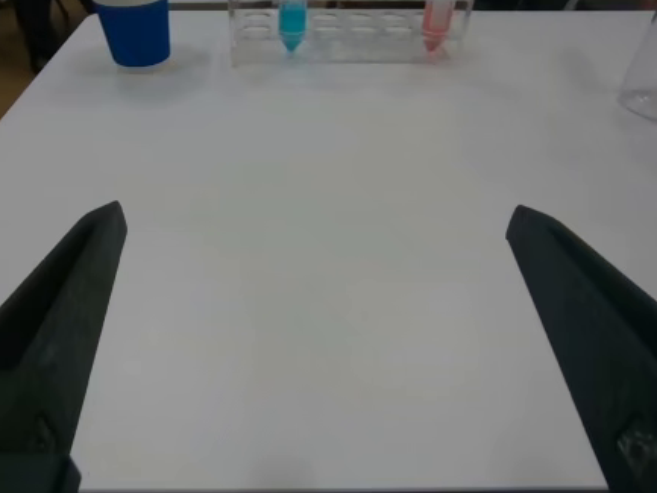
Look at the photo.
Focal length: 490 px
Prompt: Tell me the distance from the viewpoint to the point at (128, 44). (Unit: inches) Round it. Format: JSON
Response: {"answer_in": 18}

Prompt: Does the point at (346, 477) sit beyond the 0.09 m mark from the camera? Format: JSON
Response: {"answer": true}

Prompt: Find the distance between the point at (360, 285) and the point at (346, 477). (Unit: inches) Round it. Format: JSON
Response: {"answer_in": 4}

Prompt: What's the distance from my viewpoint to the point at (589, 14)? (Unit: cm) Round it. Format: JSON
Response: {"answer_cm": 65}

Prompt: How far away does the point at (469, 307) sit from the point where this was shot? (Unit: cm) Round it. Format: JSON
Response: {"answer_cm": 29}

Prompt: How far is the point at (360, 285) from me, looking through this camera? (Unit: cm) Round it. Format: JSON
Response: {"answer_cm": 29}

